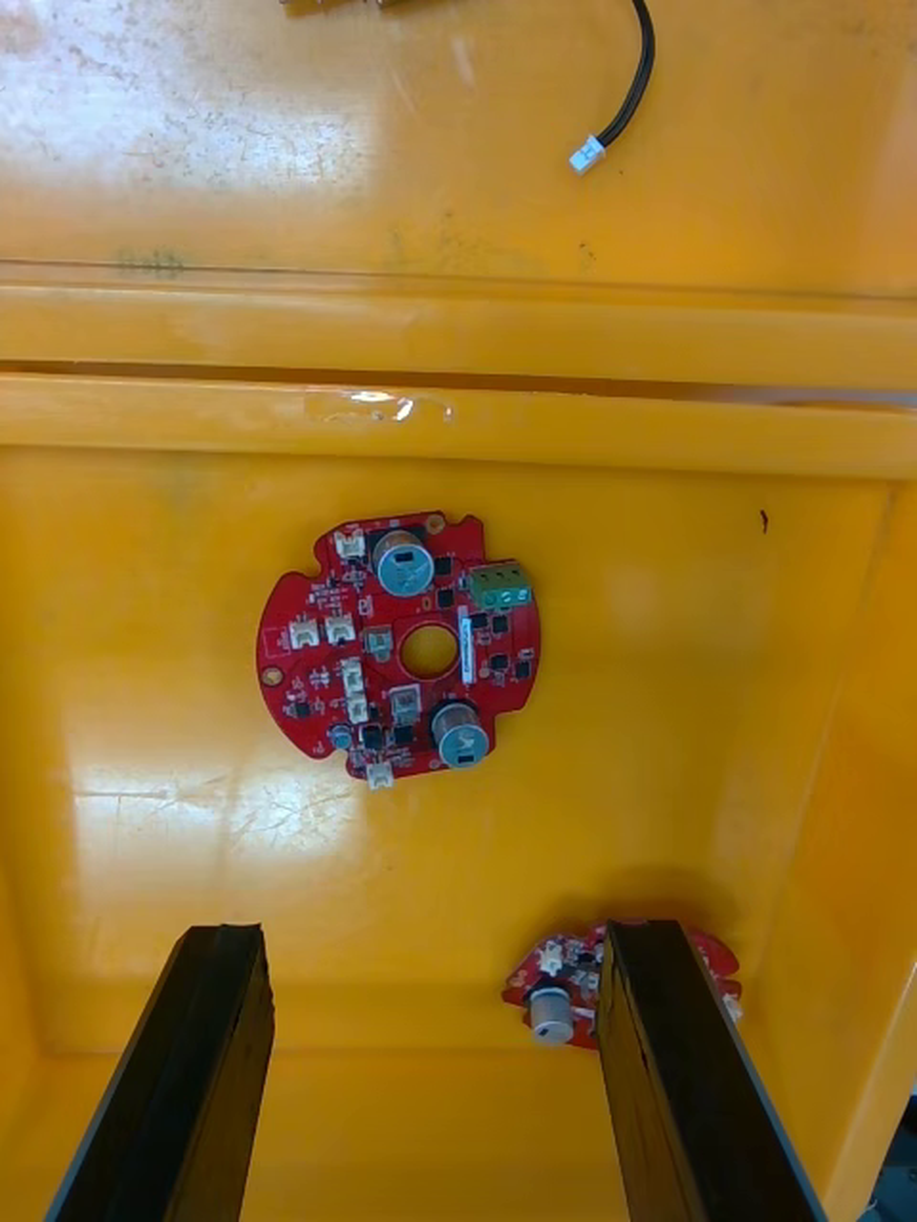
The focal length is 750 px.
The round red circuit board at pixel [333, 659] measures 9.1 centimetres across.
